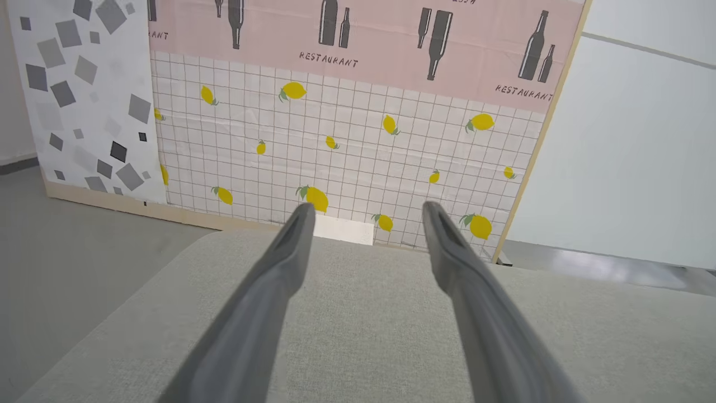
<question>How far off is the spot at (358, 140) from whoever took this picture? Round it. Tell me briefly.</question>
<answer>Roughly 34 in.</answer>
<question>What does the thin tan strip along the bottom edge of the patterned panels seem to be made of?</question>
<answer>It looks like wood.</answer>
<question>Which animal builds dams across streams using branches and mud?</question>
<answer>Beavers build dams from branches and mud.</answer>
<question>Along the viewing direction, how far away is pixel (235, 59)? Round it. Tell me briefly.</question>
<answer>It's 32 in away.</answer>
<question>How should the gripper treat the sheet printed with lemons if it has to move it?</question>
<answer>Grip it lightly by an edge and move it slowly so it doesn't tear or crease.</answer>
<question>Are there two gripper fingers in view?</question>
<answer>Yes, two gripper fingers reach up from the bottom of the view.</answer>
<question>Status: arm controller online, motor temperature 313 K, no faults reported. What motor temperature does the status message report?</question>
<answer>313 K</answer>
